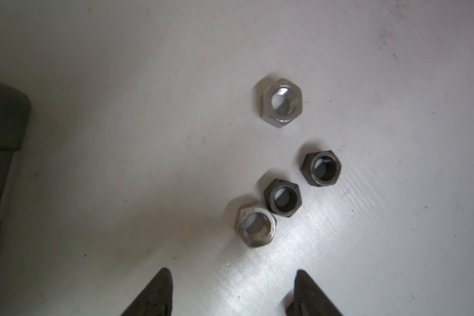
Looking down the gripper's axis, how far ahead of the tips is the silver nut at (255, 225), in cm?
roughly 3.3 cm
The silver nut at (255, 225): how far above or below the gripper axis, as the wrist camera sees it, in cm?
0.4 cm up
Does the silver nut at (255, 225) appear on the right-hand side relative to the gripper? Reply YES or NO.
YES
